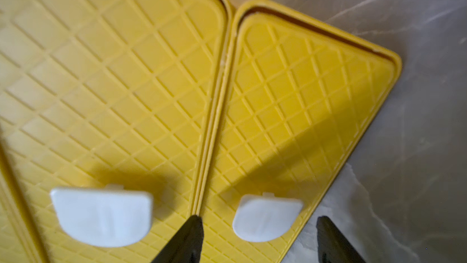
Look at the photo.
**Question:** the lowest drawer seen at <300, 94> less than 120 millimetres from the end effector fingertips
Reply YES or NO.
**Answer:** YES

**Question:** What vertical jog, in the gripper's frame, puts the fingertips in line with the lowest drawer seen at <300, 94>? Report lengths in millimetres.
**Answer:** 61 up

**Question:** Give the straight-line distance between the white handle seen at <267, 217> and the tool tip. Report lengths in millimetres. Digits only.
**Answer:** 7

